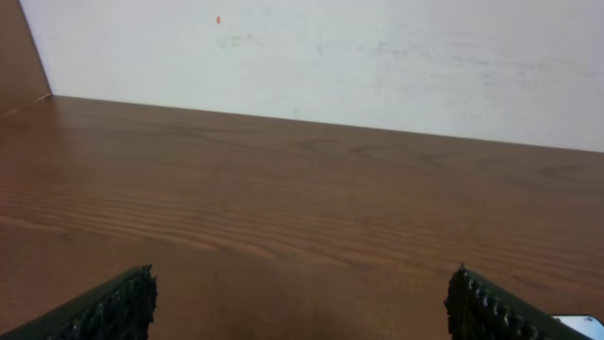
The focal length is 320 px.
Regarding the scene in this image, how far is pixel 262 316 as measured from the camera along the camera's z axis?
10.47 inches

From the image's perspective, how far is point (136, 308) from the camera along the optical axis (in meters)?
0.086

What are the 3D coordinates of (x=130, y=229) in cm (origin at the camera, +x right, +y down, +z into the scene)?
(-18.3, 6.4, 34.2)

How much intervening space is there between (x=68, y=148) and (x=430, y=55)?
1.935 feet

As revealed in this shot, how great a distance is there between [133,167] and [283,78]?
291mm

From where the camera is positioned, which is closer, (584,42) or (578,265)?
(578,265)

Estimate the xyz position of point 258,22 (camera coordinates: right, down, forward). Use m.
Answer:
(-0.073, -0.247, 0.536)

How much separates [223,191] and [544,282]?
0.367m

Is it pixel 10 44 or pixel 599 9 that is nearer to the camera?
pixel 599 9

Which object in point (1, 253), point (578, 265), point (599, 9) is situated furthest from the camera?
point (599, 9)

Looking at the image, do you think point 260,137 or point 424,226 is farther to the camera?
point 260,137

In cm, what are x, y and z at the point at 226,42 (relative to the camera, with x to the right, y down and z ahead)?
(-13.0, -22.2, 55.7)

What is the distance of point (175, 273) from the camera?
298 mm

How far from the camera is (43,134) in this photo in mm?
510

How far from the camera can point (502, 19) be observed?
0.501 metres

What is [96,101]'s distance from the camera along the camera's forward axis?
639 mm

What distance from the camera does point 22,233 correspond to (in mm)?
327

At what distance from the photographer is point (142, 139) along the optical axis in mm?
516

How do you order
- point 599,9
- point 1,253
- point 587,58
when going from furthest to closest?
point 587,58
point 599,9
point 1,253

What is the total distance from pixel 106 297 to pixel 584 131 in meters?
0.772

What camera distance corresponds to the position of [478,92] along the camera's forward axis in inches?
22.17

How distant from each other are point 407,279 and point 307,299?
0.101 metres

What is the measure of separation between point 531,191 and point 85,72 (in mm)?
793
